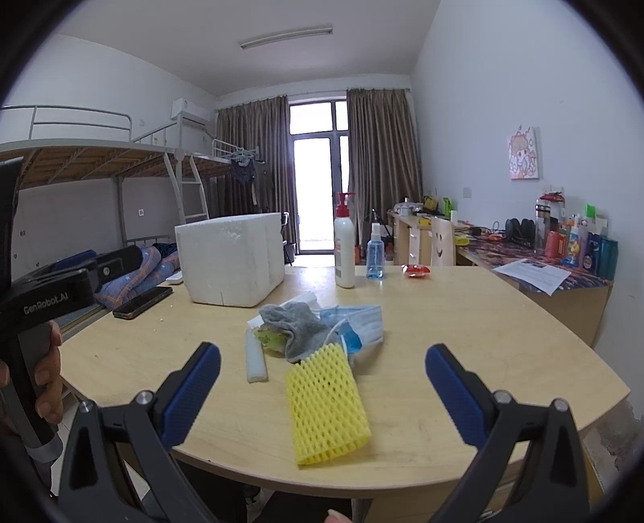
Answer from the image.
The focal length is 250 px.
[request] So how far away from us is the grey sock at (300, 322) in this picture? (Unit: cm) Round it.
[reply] 31 cm
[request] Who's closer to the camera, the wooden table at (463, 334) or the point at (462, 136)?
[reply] the wooden table at (463, 334)
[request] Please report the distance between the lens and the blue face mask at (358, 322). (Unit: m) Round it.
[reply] 0.28 m
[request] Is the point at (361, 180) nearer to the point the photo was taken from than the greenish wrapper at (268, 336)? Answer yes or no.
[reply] no
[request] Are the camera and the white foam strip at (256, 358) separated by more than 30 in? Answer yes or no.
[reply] no
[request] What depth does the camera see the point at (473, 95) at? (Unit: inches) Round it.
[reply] 51 in
